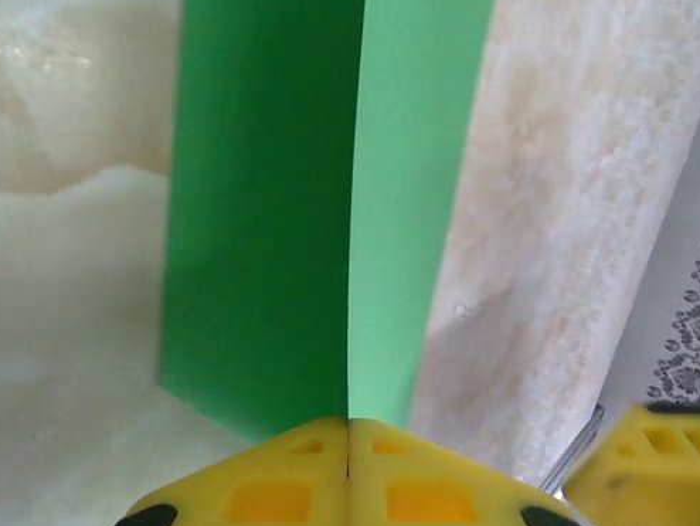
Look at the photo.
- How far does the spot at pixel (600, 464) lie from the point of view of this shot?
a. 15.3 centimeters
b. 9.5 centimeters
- a.
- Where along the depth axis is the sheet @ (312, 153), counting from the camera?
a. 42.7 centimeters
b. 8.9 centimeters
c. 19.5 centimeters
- b.
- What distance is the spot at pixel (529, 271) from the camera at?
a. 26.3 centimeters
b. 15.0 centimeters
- a.
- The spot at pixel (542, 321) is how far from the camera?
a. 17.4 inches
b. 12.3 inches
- b.
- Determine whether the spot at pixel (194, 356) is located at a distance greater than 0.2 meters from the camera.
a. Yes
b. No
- b.
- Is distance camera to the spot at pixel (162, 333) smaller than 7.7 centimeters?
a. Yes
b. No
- b.
